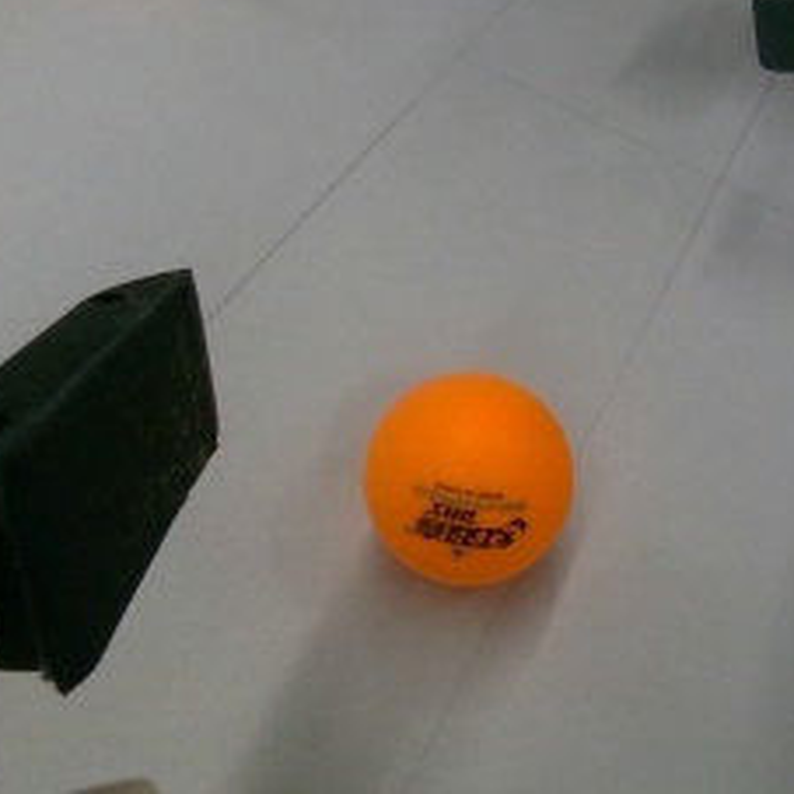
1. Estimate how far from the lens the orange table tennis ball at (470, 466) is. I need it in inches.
Around 5.1 inches.
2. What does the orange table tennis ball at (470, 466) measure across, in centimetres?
Around 3.8 centimetres.
